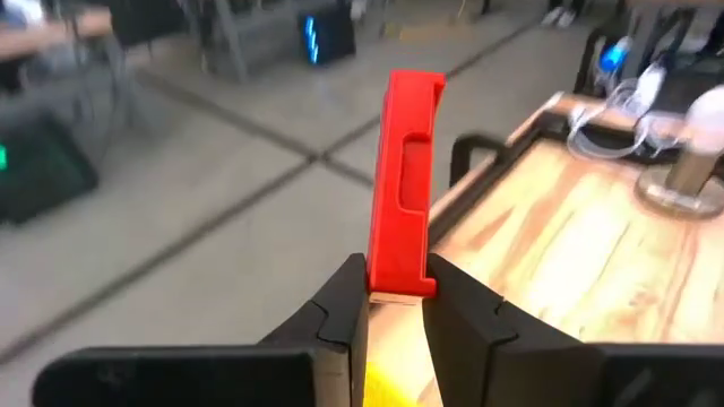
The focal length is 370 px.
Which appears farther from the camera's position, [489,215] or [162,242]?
[162,242]

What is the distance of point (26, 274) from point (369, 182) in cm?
194.1

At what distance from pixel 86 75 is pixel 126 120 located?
20.65 inches

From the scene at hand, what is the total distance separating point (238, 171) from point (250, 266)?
91.9 centimetres

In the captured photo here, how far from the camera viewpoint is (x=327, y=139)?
8.727 feet

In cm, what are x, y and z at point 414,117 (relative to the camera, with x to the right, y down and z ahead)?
(1.3, -2.3, 9.5)

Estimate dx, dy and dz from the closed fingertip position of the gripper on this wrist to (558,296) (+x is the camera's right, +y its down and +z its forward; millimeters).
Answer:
(202, 80, 289)

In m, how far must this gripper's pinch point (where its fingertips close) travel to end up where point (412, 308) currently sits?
0.315

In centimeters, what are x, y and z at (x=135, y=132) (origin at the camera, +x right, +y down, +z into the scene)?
(-194.6, -62.7, 307.9)

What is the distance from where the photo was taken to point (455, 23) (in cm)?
443.2

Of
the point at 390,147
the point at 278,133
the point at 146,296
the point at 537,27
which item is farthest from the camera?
the point at 537,27

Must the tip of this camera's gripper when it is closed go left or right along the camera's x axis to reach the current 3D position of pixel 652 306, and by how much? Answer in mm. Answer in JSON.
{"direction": "right", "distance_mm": 289}

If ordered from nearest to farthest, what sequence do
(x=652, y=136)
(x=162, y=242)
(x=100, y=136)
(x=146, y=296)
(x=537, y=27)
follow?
(x=652, y=136)
(x=146, y=296)
(x=162, y=242)
(x=100, y=136)
(x=537, y=27)

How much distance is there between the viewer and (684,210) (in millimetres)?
463

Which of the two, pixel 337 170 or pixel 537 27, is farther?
pixel 537 27

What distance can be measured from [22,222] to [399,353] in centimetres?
295.8

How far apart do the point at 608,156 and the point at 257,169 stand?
2.205 m

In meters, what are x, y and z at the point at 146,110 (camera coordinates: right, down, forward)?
(-2.019, -0.894, 3.362)

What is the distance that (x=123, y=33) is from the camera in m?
2.904

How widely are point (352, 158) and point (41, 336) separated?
1.834m

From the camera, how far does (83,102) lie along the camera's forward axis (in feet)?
9.328

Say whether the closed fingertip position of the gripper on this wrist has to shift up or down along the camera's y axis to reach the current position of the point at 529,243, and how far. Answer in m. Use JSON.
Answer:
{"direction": "down", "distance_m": 0.028}

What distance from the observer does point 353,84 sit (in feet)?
11.130

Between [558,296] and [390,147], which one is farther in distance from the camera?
[558,296]

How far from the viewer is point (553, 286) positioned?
1.342 ft

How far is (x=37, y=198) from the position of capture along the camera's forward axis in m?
2.322

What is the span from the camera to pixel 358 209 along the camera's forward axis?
2027 millimetres
